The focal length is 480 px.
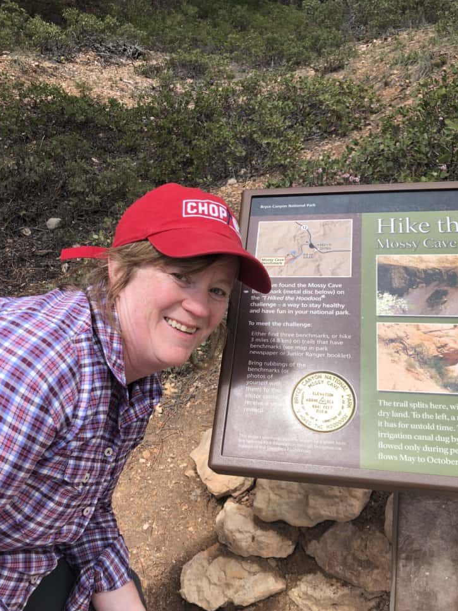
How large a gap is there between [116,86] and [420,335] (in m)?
8.77

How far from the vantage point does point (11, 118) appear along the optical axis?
6161 millimetres

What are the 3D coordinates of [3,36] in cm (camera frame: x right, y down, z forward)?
(-420, -501, 902)

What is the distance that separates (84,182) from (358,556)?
4.45 meters

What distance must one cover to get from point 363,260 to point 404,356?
0.36 m

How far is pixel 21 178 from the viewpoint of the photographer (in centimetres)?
502

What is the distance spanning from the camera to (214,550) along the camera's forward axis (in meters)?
2.32

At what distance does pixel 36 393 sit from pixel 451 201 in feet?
4.62

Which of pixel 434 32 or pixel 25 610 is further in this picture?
pixel 434 32

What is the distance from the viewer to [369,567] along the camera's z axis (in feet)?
6.76

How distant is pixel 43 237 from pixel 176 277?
12.5ft

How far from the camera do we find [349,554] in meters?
2.10

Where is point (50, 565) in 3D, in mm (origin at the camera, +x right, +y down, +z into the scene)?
(-541, 788, 1458)

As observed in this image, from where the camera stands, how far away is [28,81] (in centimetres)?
796

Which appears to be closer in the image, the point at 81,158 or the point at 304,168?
the point at 304,168

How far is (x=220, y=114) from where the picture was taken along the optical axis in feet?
21.1

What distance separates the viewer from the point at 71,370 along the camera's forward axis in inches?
47.9

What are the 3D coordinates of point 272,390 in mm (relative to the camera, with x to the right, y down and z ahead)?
(139, 272, 1540)

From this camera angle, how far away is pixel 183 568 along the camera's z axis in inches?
90.0

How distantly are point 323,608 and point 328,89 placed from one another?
19.3ft

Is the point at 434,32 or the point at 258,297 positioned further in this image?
the point at 434,32

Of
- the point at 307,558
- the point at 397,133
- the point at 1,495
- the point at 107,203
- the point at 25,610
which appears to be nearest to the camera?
the point at 1,495

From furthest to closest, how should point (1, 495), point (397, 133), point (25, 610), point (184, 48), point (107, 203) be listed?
1. point (184, 48)
2. point (107, 203)
3. point (397, 133)
4. point (25, 610)
5. point (1, 495)
